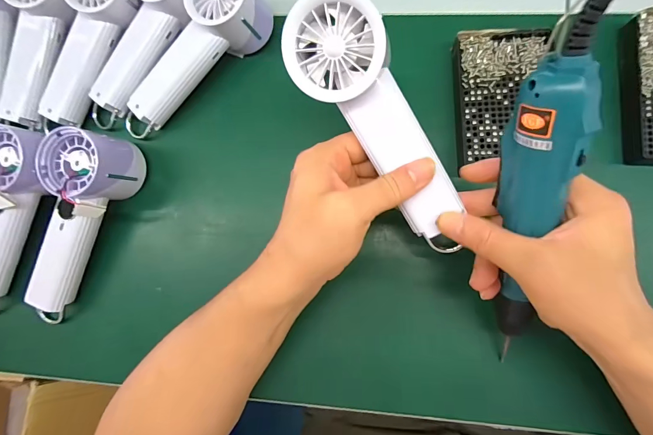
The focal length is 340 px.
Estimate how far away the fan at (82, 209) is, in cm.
31.8
